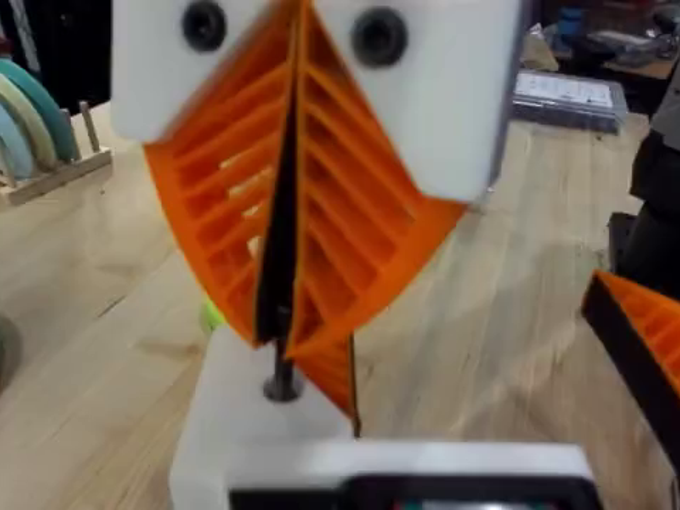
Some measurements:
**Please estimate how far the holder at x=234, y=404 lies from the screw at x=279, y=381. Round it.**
About 2 centimetres.

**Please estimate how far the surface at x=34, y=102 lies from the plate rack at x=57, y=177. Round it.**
About 8 centimetres.

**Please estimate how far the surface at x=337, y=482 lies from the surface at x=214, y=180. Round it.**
About 9 centimetres.

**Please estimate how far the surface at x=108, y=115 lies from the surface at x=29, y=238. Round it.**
About 30 centimetres.

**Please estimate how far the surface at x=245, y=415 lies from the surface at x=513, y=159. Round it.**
About 63 centimetres.

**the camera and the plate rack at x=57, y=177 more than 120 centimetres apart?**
Nope.

